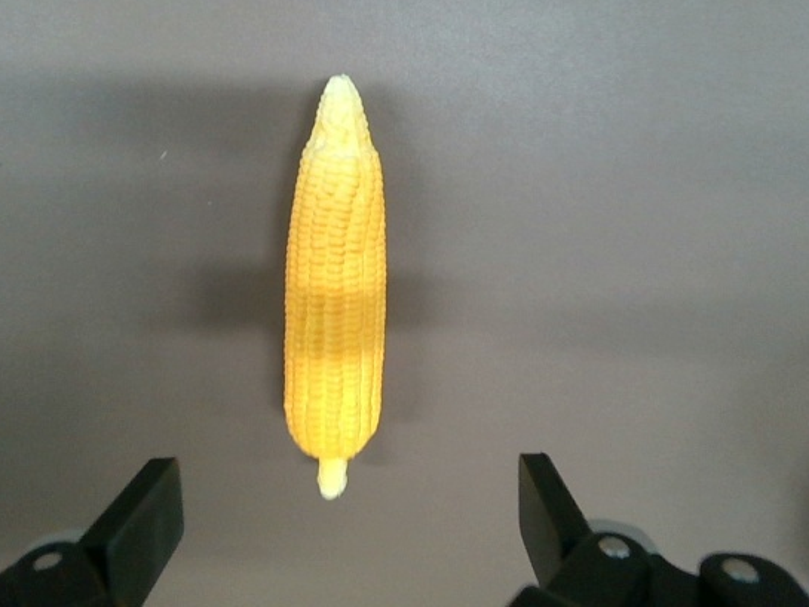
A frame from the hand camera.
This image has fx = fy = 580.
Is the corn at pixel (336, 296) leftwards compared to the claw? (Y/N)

Y

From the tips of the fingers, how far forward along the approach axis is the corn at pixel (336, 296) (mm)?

86 millimeters

